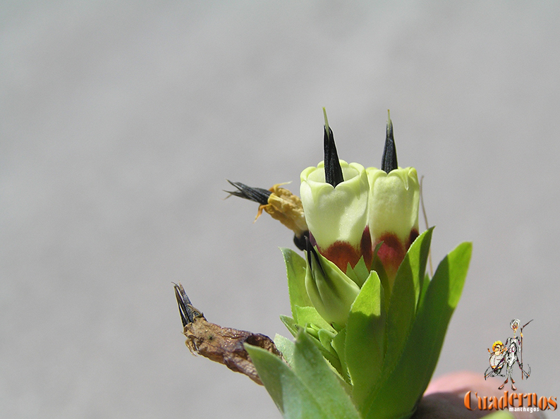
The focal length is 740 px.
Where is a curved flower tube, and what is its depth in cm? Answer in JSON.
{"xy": [393, 214], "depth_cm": 9.0}
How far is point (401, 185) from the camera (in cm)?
8.9
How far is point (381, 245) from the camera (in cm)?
9.1
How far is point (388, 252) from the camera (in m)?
0.09
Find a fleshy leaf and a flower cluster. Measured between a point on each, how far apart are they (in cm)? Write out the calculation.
Fleshy leaf: at (405, 298), depth ≈ 8.9 cm
Flower cluster: at (355, 222), depth ≈ 8.6 cm
Offset in the image plane ≈ 1.1 cm
Depth offset = 8.9 − 8.6 = 0.3 cm
Distance = √(offset in the image plane² + depth offset²) = √(1.1² + 0.3²) = 1.1 cm
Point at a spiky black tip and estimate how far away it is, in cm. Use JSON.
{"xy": [331, 156], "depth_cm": 8.7}
